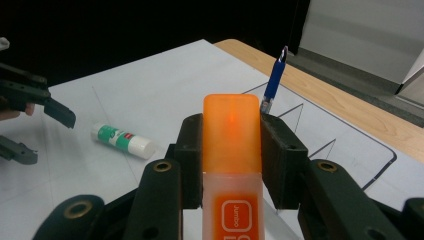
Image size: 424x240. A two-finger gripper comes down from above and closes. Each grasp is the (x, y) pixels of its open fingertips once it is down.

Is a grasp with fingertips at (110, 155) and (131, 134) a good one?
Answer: Yes

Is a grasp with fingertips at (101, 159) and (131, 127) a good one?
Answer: Yes

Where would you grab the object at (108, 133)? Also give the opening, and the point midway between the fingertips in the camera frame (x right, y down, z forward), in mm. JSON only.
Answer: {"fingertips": [[107, 162], [139, 130]], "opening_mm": 64, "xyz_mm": [-122, 36, 305]}

